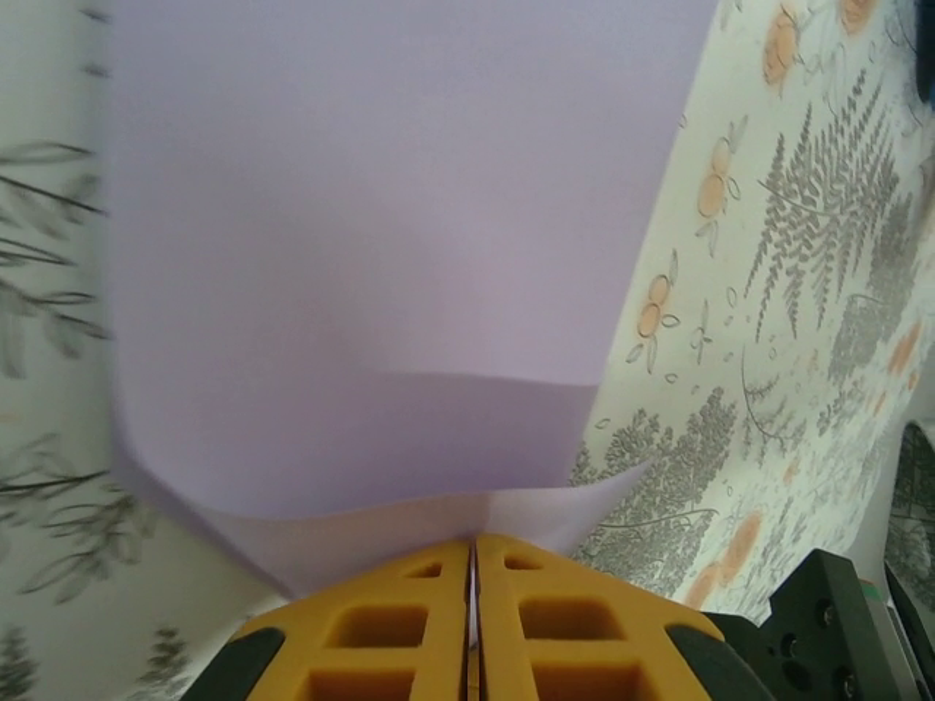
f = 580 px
**gripper pushed 0.03 metres where it points... still short of the paper @ (382, 249)?
a: Yes b: No**
b

**Looking at this frame, should the TCP go left to align with the paper @ (382, 249)?
a: Yes b: No**
a

**Work out whether, in its camera frame, the gripper shifts up or down to point straight at the paper @ (382, 249).
a: down b: up**
b

